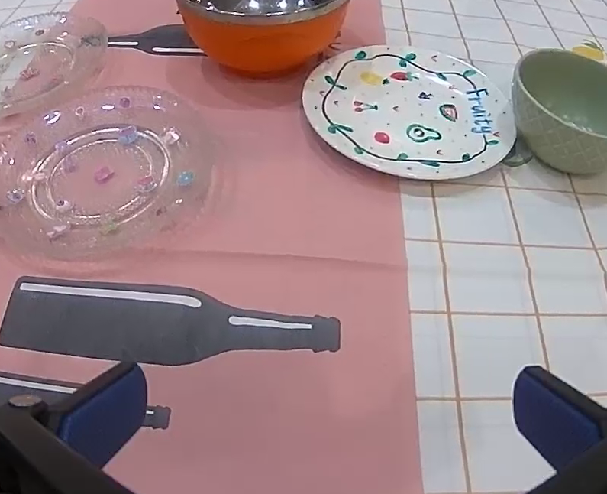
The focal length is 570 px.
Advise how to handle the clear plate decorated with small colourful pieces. Grip the rim gently and keep it level
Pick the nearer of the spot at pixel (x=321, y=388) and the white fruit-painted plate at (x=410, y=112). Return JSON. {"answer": "spot at pixel (x=321, y=388)"}
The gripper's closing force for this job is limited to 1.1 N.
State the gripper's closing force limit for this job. The closing force is limited to 1.1 N.
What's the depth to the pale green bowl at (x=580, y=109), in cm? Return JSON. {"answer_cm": 35.9}
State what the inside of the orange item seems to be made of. It seems to be made of shiny metal, such as stainless steel.
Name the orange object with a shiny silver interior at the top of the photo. a bowl
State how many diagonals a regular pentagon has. A regular pentagon has five diagonals.
